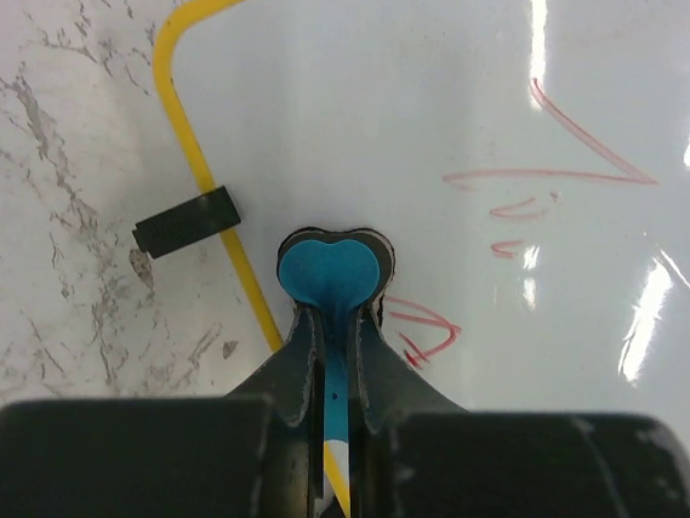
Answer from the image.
Prompt: Point (52, 187) or the blue eraser at (331, 271), which one's closer?
Response: blue eraser at (331, 271)

Prompt: From where the camera sits, does point (609, 178) lie nearer than point (283, 340)? Answer yes or no.
Response: Yes

Prompt: Point (656, 351) is how far from point (52, 187) in mm?
Response: 234

